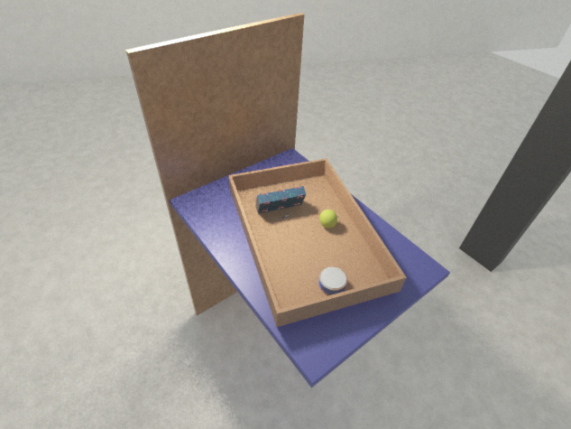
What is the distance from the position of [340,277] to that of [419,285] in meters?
0.257

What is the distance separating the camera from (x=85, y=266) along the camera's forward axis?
2.176 meters

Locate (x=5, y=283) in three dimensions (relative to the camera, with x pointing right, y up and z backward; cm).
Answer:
(-158.0, -38.7, -207.6)

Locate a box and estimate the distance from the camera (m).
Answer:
[280,200], 1.289 m

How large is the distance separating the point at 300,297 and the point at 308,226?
0.295 meters

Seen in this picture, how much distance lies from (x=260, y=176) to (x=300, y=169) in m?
0.167

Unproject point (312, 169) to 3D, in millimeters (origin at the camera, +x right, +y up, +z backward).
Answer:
(109, 182, -1481)

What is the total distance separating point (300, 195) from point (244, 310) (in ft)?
3.177

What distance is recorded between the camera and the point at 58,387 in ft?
5.589

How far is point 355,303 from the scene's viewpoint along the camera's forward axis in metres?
1.095

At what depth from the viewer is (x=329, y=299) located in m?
1.025

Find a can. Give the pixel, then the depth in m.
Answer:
(332,280), 1.112 m

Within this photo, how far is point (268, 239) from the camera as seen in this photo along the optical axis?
1259mm

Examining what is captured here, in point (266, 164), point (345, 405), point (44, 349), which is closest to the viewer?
point (266, 164)

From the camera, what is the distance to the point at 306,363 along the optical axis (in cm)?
97.0

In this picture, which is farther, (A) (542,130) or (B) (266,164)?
(A) (542,130)

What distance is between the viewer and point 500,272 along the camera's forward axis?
2274 millimetres

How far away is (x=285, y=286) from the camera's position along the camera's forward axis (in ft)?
3.708

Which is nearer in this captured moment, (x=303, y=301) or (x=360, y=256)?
(x=303, y=301)
